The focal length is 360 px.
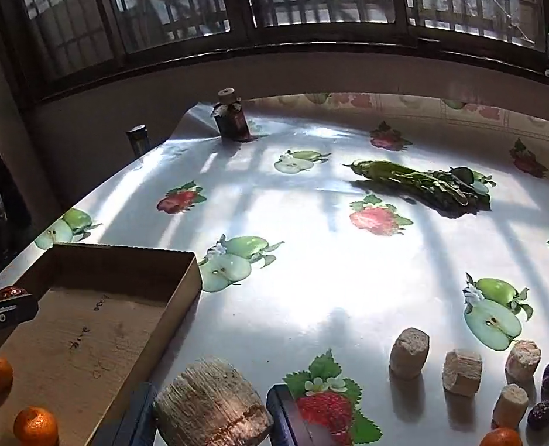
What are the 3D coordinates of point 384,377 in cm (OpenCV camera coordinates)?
(8.4, 10.6, 23.6)

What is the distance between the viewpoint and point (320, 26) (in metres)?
1.247

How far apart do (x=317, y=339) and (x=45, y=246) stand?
37.3 centimetres

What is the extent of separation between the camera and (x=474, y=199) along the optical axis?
0.412m

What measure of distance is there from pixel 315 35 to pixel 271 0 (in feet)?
0.755

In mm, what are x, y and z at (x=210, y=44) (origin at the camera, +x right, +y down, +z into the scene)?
(-232, -782, 1399)

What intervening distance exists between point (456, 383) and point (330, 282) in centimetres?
14.7

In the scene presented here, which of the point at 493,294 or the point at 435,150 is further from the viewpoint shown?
the point at 435,150

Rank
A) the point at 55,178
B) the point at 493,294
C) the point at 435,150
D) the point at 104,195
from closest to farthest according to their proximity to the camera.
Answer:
1. the point at 493,294
2. the point at 104,195
3. the point at 435,150
4. the point at 55,178

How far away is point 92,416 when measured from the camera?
21.6cm

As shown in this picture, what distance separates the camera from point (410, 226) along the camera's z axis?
1.276ft

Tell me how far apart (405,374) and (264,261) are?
179mm

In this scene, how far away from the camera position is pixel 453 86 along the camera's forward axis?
1.076m

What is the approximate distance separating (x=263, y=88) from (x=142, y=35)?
70.4 centimetres

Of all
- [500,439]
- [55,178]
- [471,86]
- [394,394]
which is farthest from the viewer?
[55,178]

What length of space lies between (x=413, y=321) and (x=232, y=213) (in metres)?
0.253

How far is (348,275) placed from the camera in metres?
0.330

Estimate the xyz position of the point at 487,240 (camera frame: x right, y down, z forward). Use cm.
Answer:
(24.4, 0.6, 36.0)

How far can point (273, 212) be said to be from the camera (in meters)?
0.437

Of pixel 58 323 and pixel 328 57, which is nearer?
pixel 58 323

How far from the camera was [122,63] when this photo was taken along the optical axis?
5.043 feet

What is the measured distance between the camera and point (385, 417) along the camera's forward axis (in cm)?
20.8

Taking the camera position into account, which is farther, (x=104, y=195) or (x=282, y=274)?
(x=104, y=195)
